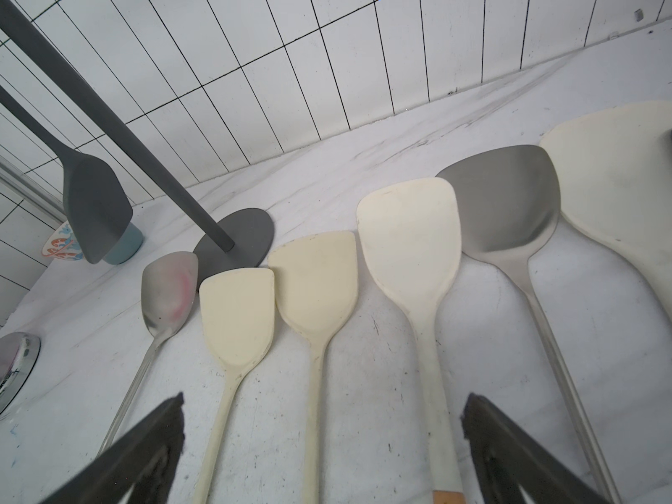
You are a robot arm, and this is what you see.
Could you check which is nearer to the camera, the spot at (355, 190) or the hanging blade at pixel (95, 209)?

The hanging blade at pixel (95, 209) is in front.

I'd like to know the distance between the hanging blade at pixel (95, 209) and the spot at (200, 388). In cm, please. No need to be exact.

Looks like 20cm.

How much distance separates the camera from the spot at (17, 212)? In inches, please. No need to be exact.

Somewhere near 24in.

